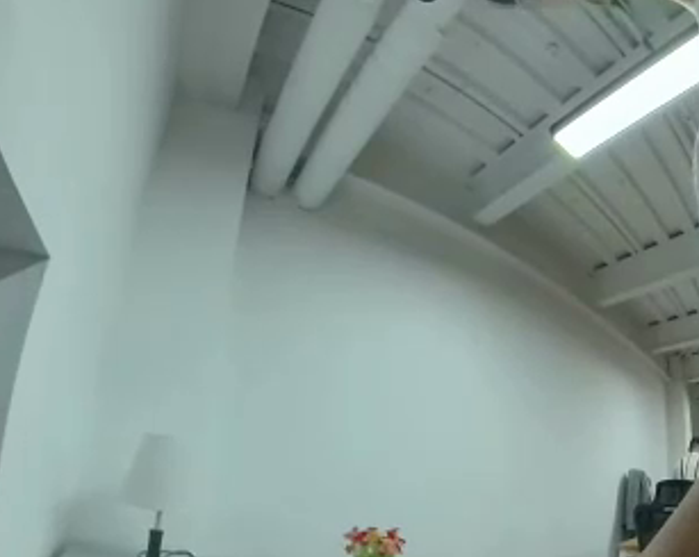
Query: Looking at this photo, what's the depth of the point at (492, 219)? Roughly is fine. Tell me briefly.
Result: The point at (492, 219) appears at a camera distance of 2.4m.
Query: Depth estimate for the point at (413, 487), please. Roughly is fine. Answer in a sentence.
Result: The camera sees the point at (413, 487) at a depth of 1.5m.
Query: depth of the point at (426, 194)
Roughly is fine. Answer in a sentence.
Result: The picture puts the point at (426, 194) at a depth of 2.2m.
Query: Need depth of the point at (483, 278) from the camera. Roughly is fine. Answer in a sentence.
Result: The estimated depth of the point at (483, 278) from the camera is 2.3m.
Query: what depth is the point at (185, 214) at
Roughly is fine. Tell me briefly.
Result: The camera is separated from the point at (185, 214) by 1.3m.
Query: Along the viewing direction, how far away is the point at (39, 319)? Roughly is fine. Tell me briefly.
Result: Measured from the camera, the point at (39, 319) is 0.4m away.
